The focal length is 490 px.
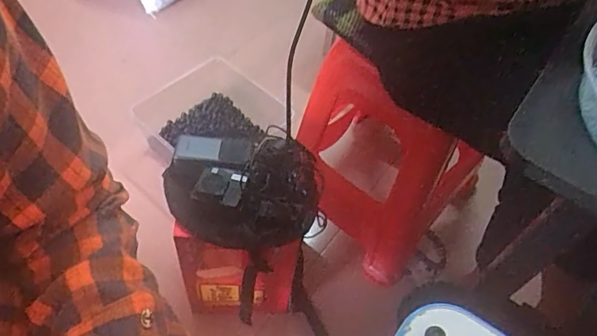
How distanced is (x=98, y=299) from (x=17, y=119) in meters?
0.128

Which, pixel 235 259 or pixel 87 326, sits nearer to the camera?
pixel 87 326

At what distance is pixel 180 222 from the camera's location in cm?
76.1

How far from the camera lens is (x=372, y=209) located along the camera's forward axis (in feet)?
3.482

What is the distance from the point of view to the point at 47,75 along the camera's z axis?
295 mm

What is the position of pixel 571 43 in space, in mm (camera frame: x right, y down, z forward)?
(261, -119, 482)

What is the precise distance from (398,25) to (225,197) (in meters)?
0.377

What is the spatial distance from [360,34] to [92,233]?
598mm

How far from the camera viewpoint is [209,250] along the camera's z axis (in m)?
0.790

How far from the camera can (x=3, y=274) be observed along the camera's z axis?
1.096 feet

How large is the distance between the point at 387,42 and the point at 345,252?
0.532 m

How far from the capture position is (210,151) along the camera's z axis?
0.813 metres

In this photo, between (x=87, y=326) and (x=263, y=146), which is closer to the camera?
(x=87, y=326)

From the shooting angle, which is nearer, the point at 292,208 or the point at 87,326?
the point at 87,326

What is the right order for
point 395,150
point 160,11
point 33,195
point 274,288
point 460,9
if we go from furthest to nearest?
point 160,11 → point 395,150 → point 274,288 → point 460,9 → point 33,195

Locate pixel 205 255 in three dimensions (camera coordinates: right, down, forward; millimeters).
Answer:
(-156, 146, 807)

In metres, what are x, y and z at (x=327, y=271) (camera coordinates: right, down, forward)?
(0.067, 0.241, 1.137)

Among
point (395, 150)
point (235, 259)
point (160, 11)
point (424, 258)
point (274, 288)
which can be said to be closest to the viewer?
point (235, 259)

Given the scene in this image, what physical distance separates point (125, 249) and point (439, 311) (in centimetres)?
25.8

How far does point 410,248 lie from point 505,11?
52.3 centimetres

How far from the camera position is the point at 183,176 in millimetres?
799

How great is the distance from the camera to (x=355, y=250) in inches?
44.07

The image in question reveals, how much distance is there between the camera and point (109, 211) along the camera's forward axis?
0.362 meters
